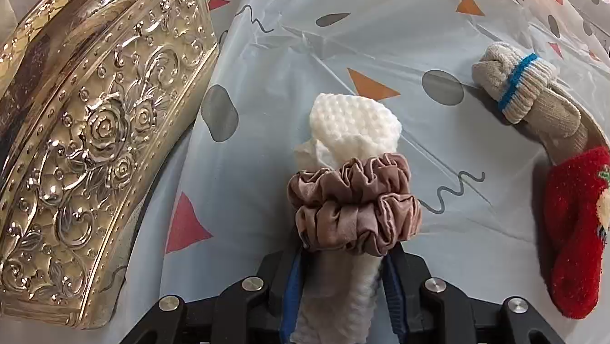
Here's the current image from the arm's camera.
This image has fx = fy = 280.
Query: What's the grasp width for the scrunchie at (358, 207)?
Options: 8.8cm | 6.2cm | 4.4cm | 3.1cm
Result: 4.4cm
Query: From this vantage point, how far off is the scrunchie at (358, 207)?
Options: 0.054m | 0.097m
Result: 0.097m
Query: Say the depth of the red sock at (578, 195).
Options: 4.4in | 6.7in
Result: 4.4in
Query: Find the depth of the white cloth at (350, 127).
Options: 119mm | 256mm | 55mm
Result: 119mm
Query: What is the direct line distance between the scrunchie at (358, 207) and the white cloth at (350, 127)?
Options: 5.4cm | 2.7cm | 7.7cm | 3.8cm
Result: 3.8cm
